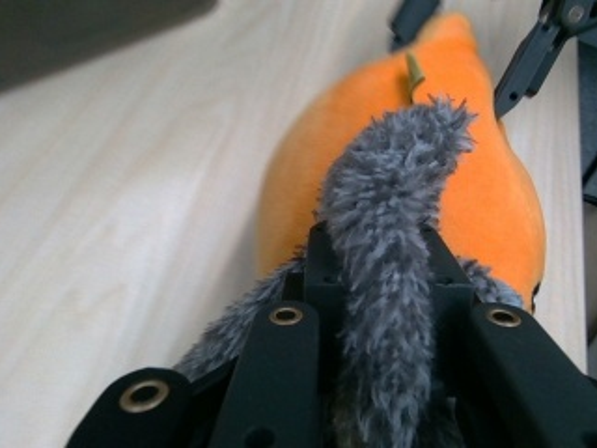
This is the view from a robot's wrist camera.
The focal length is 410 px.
Of the two, pixel x=426, y=38 and pixel x=146, y=28, which one is farther back? Pixel x=146, y=28
Does the camera see pixel x=13, y=305 at a greater distance than pixel x=379, y=422? Return a boolean. True
Pixel x=346, y=163 or pixel x=62, y=301, which one's closer? Pixel x=346, y=163
What's the camera depth reading for pixel x=523, y=105? 273 mm
I need the actual distance from pixel x=13, y=305 to pixel x=146, y=28, not the on-screen one. 201 mm
What's the 3D distance pixel x=426, y=38 to pixel x=523, y=105? 164 mm
